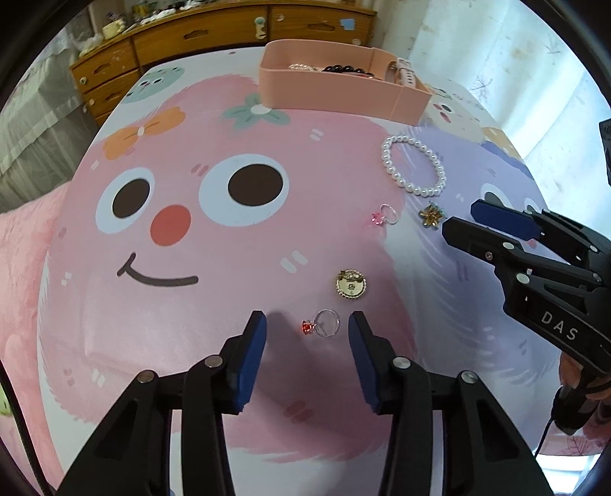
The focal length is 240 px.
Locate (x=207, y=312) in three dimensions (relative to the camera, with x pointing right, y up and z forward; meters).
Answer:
(-0.059, -0.033, 0.132)

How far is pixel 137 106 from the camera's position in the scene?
0.685 ft

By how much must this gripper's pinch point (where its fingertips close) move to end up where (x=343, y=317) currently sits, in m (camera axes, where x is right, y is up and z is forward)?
(0.024, -0.001, 0.008)

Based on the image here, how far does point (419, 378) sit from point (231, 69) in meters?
0.39

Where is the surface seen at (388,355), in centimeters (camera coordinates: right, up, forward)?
(3.2, -3.7, 8.0)

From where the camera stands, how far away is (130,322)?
0.12 metres

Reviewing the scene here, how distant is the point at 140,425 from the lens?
42 mm

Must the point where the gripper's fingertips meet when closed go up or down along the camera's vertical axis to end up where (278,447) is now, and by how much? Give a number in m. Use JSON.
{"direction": "down", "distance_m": 0.078}

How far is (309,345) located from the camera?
0.13m

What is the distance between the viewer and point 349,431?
0.11 metres

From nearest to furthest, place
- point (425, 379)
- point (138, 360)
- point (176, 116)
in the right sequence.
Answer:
point (425, 379), point (138, 360), point (176, 116)

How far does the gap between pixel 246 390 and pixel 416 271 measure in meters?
0.13

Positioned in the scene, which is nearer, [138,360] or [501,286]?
[138,360]

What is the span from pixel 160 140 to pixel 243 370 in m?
0.23

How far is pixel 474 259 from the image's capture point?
162 millimetres

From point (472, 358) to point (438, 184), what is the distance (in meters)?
0.15

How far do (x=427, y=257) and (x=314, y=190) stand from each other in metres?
0.10

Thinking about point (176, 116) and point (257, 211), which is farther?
point (176, 116)

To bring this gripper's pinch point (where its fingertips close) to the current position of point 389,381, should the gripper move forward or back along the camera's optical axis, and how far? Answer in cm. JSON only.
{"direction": "back", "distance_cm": 6.3}

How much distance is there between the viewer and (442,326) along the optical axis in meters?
0.14

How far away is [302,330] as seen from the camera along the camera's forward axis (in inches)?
5.27

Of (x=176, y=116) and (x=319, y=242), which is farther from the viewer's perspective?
(x=176, y=116)

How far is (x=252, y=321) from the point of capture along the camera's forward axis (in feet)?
0.35

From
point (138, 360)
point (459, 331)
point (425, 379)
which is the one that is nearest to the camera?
point (425, 379)

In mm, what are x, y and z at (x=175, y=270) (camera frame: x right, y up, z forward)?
(-86, -8, 140)

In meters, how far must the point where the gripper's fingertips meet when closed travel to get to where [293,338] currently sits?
0.01

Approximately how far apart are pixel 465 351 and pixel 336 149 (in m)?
0.20
